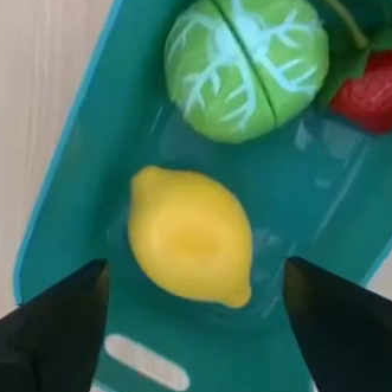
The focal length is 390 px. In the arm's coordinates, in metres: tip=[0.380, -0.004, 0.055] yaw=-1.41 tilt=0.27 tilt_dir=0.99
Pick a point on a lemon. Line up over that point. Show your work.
Lemon: at (191, 240)
Spot straight below the gripper: (199, 260)
Offset right in the image ~ -0.003 m
Offset up in the image ~ 0.007 m
Image right, in the arm's axes = (cos(yaw), sin(yaw)) = (cos(-1.41), sin(-1.41)) = (0.160, -0.987)
Image up, in the arm's axes = (-sin(yaw), cos(yaw)) = (0.987, 0.160)
Move = offset right * image right + offset up * image up = -0.003 * (0.160, -0.987) + 0.007 * (0.987, 0.160) = (0.006, 0.004) m
Goal = tip + move = (0.380, -0.004) + (0.006, 0.004) = (0.386, 0.000) m
Distance to move = sqrt(0.006**2 + 0.004**2) = 0.007 m
Already lined up (within 0.02 m)? 0.007 < 0.02, so yes
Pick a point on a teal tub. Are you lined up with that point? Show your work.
Teal tub: at (74, 231)
Spot straight below the gripper: (199, 260)
Offset right in the image ~ -0.048 m
Offset up in the image ~ 0.004 m
Image right, in the arm's axes = (cos(yaw), sin(yaw)) = (cos(-1.41), sin(-1.41)) = (0.160, -0.987)
Image up, in the arm's axes = (-sin(yaw), cos(yaw)) = (0.987, 0.160)
Move = offset right * image right + offset up * image up = -0.048 * (0.160, -0.987) + 0.004 * (0.987, 0.160) = (-0.004, 0.048) m
Goal = tip + move = (0.380, -0.004) + (-0.004, 0.048) = (0.376, 0.044) m
Distance to move = sqrt((-0.004)**2 + 0.048**2) = 0.048 m
Lined up (within 0.02 m)? 0.048 >= 0.02, so no
